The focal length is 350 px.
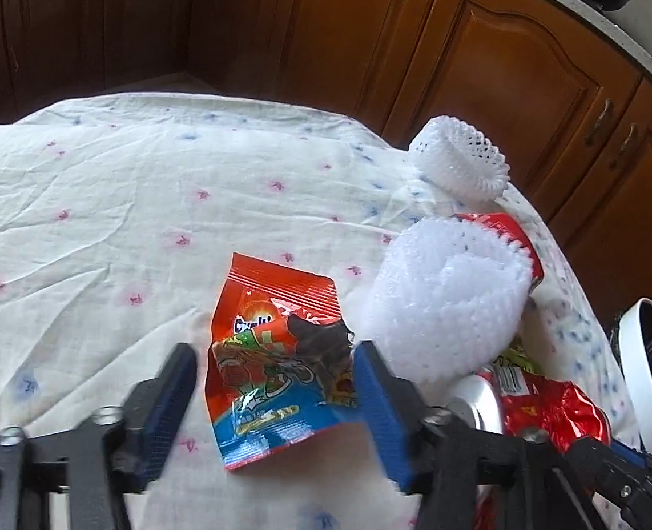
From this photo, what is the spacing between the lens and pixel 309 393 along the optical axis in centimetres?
12.7

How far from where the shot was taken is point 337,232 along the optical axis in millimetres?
212

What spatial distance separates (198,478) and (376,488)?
0.240ft

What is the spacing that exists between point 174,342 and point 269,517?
0.277 ft

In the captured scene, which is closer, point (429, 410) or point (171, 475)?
point (429, 410)

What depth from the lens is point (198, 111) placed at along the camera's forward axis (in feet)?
1.193

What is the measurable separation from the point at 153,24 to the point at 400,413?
1.366m

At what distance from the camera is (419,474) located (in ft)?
0.214

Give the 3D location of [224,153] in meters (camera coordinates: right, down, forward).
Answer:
(-0.069, -0.078, 0.229)

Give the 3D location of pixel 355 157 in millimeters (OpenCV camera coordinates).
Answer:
(26, -86, 275)

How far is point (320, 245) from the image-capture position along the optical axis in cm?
20.1

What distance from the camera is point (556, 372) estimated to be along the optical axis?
7.86 inches

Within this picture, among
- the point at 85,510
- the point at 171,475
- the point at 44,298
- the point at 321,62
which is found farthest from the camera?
the point at 321,62

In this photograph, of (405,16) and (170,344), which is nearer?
(170,344)

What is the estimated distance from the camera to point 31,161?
17.1cm

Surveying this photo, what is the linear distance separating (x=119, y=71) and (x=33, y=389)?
129.3cm

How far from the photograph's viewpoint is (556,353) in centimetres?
21.0

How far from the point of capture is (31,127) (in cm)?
19.9

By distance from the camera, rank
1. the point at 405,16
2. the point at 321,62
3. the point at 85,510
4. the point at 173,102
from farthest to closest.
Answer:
the point at 321,62 → the point at 405,16 → the point at 173,102 → the point at 85,510

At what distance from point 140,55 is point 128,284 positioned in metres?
1.264

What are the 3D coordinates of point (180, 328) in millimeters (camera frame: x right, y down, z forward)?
(-64, 29, 145)

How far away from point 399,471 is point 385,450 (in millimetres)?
10

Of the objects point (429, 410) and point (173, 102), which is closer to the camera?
point (429, 410)
